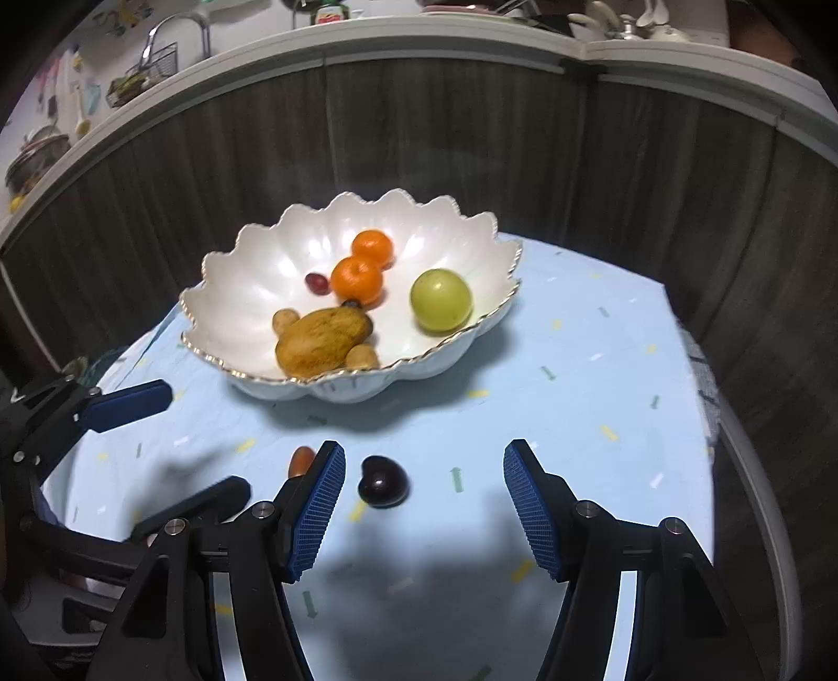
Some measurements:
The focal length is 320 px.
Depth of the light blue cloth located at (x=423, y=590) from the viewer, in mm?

~134 mm

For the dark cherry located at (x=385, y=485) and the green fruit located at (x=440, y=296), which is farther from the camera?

the green fruit

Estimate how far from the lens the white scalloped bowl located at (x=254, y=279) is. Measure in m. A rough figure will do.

~0.29 m

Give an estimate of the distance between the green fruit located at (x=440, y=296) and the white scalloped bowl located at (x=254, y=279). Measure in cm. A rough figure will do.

~20 cm

